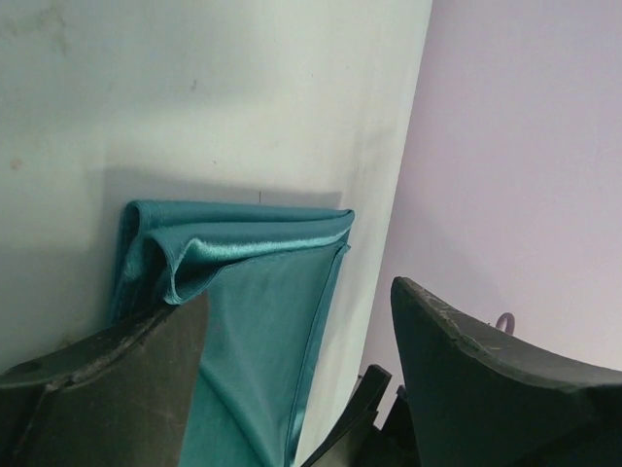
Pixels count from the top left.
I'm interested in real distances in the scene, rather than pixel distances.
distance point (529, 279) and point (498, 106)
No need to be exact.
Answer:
Straight line: 27 cm.
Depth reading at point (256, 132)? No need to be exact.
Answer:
That's 17 cm.
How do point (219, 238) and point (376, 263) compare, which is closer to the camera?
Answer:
Closer: point (219, 238)
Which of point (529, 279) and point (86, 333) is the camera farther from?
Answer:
Point (529, 279) sits farther back.
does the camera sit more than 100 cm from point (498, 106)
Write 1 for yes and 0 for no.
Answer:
0
